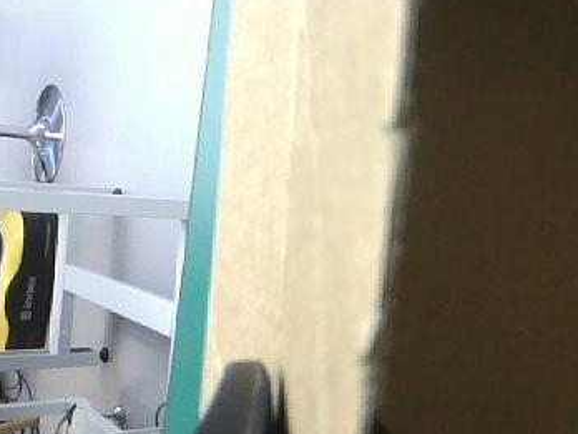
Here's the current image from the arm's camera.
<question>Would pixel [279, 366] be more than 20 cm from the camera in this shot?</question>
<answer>No.</answer>
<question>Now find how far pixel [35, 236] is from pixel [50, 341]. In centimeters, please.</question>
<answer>37 cm.</answer>
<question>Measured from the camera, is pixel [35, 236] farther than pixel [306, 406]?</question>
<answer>Yes.</answer>
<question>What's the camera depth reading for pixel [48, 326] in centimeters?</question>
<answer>286 cm.</answer>
